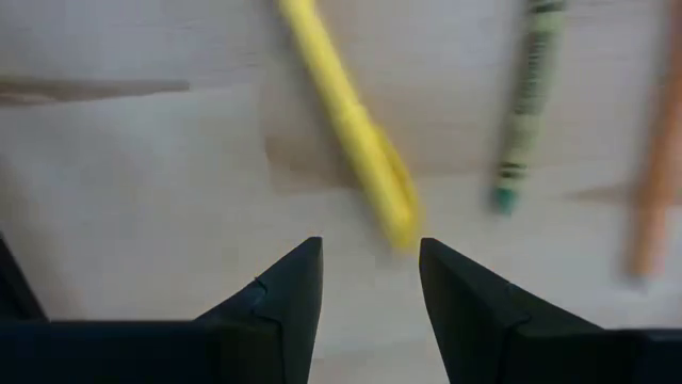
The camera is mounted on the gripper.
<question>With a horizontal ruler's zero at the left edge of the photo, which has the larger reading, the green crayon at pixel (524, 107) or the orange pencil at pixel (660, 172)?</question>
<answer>the orange pencil</answer>
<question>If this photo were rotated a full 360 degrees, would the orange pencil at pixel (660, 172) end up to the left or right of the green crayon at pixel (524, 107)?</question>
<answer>right</answer>
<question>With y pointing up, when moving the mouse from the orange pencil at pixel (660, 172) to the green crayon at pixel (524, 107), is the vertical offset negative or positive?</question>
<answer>positive</answer>
